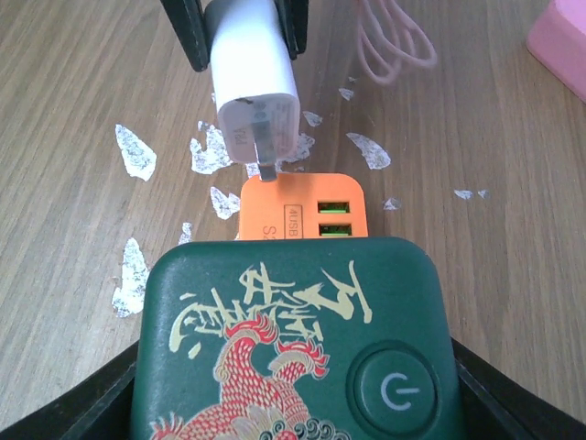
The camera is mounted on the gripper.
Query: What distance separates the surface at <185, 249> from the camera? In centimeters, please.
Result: 6.7 cm
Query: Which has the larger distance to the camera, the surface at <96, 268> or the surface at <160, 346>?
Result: the surface at <96, 268>
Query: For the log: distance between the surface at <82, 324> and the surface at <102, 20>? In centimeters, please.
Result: 17.8 cm
